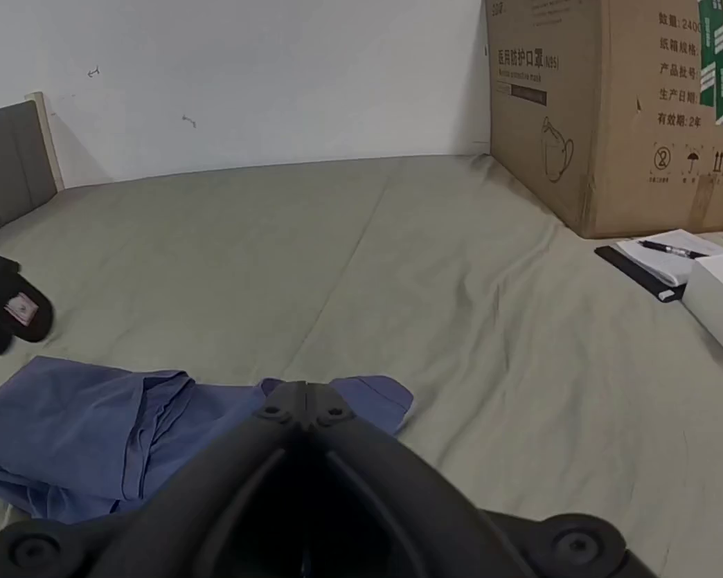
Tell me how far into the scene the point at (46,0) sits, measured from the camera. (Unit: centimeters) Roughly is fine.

78 cm

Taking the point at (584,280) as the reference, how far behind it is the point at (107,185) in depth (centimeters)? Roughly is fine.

61 cm

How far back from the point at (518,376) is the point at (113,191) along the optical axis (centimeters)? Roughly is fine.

64 cm

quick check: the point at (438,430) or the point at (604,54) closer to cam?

the point at (438,430)

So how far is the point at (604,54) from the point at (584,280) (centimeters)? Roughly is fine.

34 cm

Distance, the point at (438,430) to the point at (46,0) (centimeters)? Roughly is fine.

161 cm

